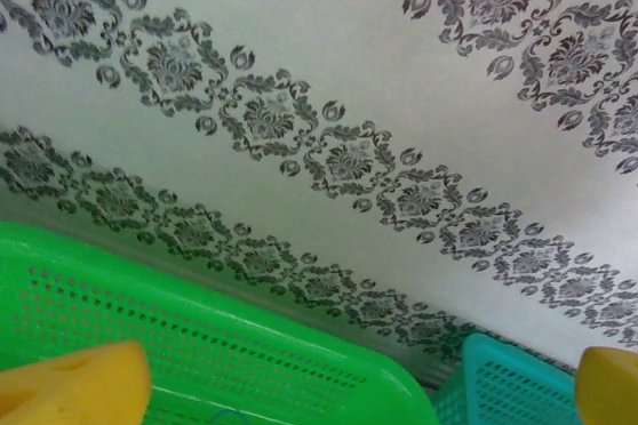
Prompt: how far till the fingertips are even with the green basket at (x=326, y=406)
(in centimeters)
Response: 18.8

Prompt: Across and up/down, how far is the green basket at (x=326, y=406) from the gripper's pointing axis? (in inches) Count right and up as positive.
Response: (-1.1, -9.4)

